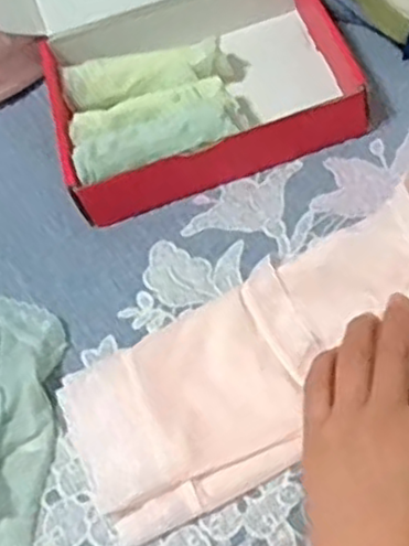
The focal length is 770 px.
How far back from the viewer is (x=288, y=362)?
1.462 feet

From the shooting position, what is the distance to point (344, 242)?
466 mm

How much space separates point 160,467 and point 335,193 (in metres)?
0.202

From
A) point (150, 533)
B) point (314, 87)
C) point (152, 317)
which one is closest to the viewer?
point (150, 533)

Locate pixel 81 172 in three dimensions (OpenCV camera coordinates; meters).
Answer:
(-0.077, -0.064, 0.494)

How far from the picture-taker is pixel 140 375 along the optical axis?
44.8 cm

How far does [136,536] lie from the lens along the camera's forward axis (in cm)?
41.0

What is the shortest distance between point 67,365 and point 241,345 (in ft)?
0.336

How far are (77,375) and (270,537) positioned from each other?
13.5cm

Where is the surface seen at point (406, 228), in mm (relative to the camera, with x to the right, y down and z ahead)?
(122, -26, 459)

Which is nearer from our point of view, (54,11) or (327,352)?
(327,352)

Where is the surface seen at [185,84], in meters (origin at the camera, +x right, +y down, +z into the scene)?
(-0.013, -0.130, 0.529)

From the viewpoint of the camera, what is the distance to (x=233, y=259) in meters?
0.494

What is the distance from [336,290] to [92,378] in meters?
0.148

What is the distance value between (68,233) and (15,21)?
164 millimetres

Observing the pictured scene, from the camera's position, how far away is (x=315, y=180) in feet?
1.679

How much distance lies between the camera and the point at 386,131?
1.711 ft

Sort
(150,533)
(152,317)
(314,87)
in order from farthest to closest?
(314,87), (152,317), (150,533)

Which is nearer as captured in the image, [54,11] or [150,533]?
[150,533]

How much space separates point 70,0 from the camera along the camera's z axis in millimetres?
566

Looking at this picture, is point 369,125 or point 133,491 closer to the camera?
point 133,491

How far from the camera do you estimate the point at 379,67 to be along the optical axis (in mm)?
551

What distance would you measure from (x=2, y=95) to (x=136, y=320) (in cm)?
23.1
